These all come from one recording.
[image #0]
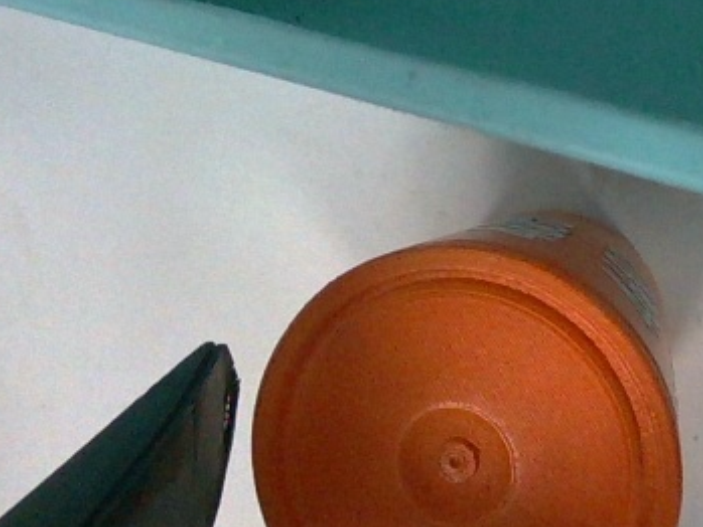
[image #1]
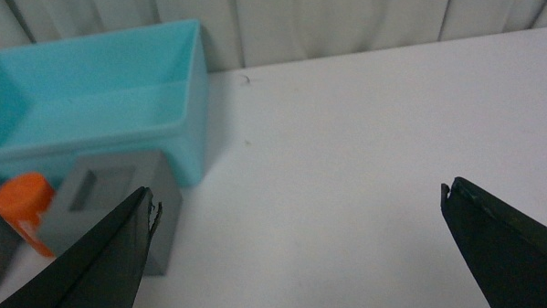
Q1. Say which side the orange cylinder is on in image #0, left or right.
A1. right

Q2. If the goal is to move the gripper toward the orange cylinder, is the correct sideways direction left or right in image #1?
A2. left

